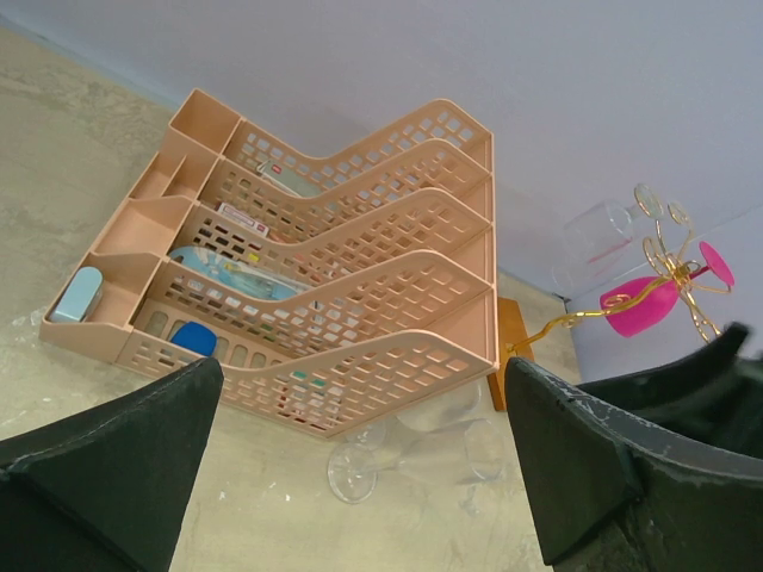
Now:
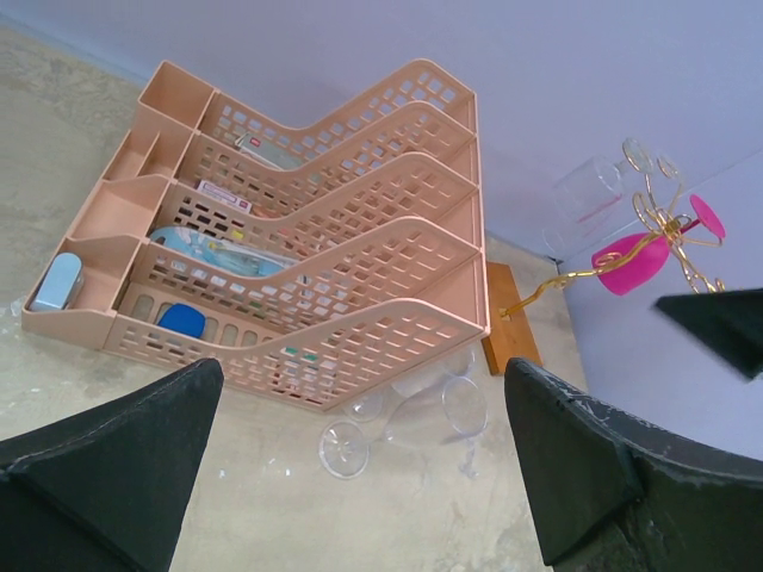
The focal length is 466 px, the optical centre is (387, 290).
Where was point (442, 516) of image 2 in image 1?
[440, 553]
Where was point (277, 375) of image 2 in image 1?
[283, 399]
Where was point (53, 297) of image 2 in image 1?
[72, 309]
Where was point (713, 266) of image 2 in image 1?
[723, 312]
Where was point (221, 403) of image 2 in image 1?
[226, 423]
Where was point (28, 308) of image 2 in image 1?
[47, 318]
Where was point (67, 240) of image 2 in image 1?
[90, 254]
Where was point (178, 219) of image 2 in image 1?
[197, 240]
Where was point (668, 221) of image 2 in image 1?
[677, 266]
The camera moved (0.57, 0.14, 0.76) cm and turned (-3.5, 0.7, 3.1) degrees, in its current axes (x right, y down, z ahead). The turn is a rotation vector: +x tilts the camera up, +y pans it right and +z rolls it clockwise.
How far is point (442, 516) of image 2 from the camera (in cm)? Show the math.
Same point in image 1: (440, 553)
Lens distortion: small
Without the rotation = (440, 553) rotated by (3.5, -0.7, -3.1) degrees = (446, 513)
Parallax in x = 446 − 442 = 4 px, too small to triangulate
Estimated depth ≈ 59.4 cm
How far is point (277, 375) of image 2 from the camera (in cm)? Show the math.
Same point in image 1: (283, 399)
Lens distortion: small
Without the rotation = (283, 399) rotated by (3.5, -0.7, -3.1) degrees = (284, 375)
Parallax in x = 284 − 277 = 7 px, too small to triangulate
Estimated depth ≈ 47.7 cm
